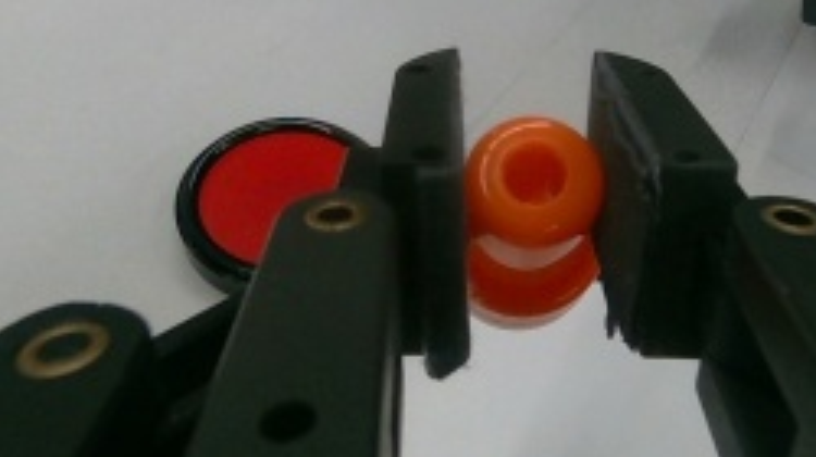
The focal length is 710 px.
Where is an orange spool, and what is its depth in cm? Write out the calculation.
Pixel: (530, 177)
Edges: (533, 119), (533, 324)
Span in pixels = 324 - 119 = 205 px
Real span ≈ 3.1 cm
Distance = focal length × real span / span in pixels = 710 × 3.1 / 205 = 10.7 cm
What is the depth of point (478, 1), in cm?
32.9
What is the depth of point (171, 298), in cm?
21.1
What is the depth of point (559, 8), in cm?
33.6
